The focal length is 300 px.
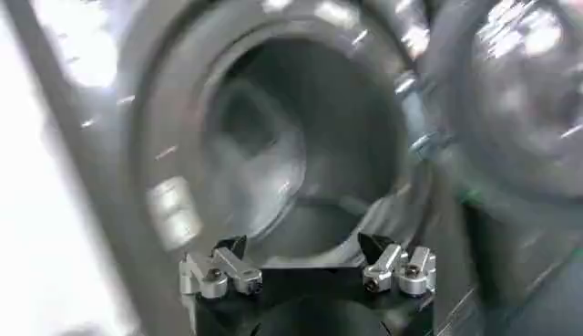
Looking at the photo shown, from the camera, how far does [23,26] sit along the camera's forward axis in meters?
0.319

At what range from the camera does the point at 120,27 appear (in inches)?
13.91

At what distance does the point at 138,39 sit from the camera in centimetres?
36.9

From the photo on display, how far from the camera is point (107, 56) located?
1.184ft

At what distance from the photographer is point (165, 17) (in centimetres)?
37.5

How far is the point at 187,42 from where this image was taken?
411mm

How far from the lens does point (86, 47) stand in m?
0.346

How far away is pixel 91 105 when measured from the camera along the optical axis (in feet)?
1.271

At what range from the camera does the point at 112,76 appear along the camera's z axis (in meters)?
0.379
